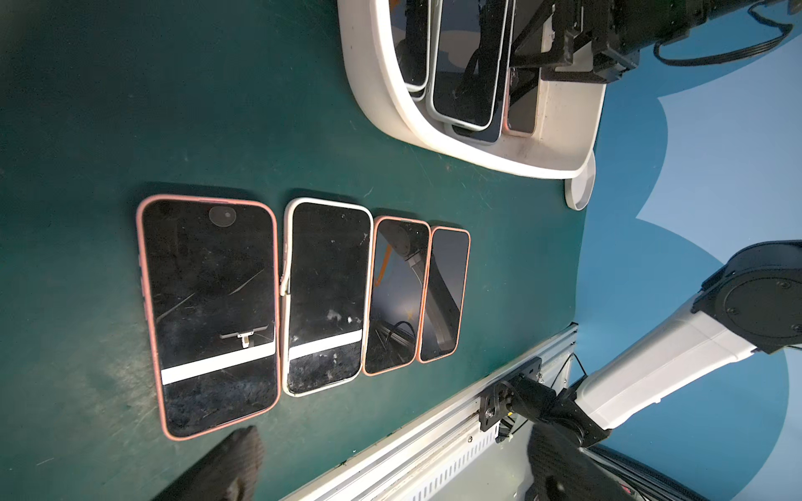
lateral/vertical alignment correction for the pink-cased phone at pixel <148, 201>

Left: 13.9 centimeters, then up: 4.8 centimeters.

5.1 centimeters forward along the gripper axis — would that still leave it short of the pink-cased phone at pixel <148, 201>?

Yes.

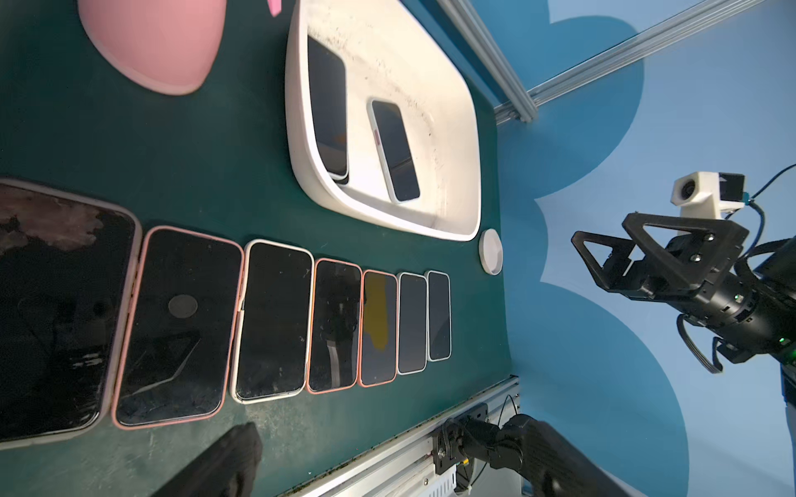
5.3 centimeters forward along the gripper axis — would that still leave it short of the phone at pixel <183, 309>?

Yes.

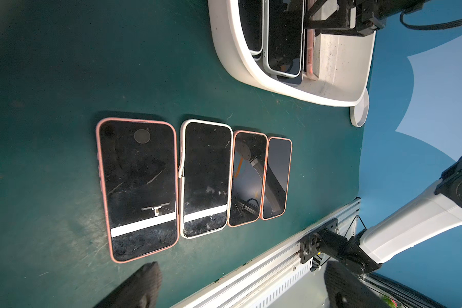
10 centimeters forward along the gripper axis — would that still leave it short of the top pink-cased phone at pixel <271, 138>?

Yes.

